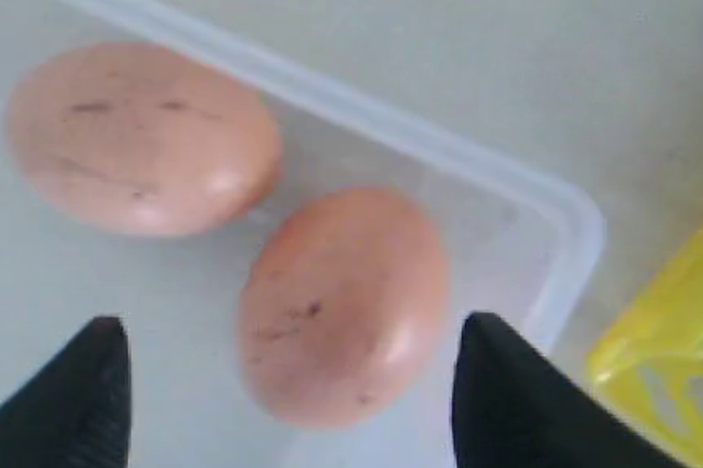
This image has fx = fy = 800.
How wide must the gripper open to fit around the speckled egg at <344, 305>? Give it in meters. 0.044 meters
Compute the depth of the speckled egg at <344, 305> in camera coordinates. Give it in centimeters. 15.9 centimeters
